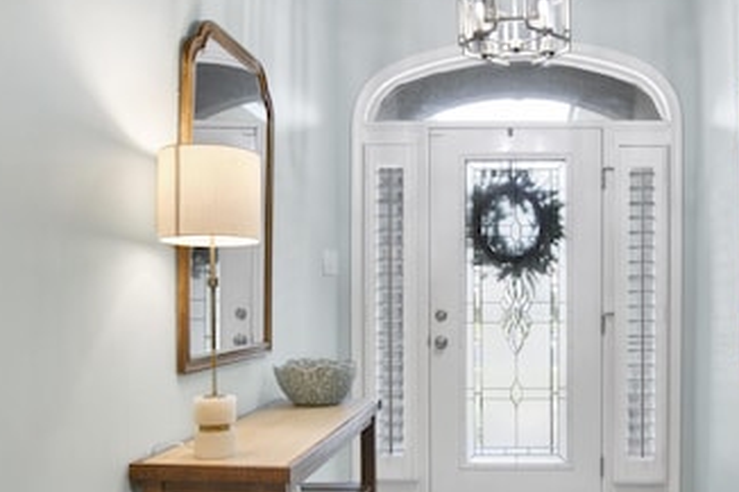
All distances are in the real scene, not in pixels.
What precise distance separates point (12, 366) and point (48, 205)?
34 centimetres

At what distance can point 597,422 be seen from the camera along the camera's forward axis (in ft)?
12.7

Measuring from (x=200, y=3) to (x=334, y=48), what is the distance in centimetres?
165

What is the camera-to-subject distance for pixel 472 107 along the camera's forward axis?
13.5ft

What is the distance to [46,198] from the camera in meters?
1.77

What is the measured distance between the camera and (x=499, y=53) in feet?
9.06

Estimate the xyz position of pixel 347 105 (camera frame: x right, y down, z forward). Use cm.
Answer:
(-9, -70, 415)

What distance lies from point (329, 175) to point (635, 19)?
171 cm

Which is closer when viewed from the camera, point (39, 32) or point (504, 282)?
point (39, 32)

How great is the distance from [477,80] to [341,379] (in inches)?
78.0

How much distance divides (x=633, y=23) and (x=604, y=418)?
6.55 ft

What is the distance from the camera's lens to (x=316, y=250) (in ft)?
12.3

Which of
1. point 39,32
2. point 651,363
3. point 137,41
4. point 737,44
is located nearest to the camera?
point 39,32

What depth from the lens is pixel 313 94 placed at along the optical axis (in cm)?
373

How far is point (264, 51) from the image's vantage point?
3.08 m

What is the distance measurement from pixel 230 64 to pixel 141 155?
0.64m

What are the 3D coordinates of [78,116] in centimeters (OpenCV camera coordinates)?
(-61, -27, 188)

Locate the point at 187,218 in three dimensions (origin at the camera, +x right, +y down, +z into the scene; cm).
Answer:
(-43, -6, 204)

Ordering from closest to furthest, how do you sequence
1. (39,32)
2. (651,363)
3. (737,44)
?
(39,32) → (737,44) → (651,363)

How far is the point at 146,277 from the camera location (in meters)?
2.15

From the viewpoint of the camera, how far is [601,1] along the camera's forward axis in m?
3.97

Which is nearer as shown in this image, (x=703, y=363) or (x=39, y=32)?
(x=39, y=32)

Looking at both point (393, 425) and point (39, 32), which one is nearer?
point (39, 32)
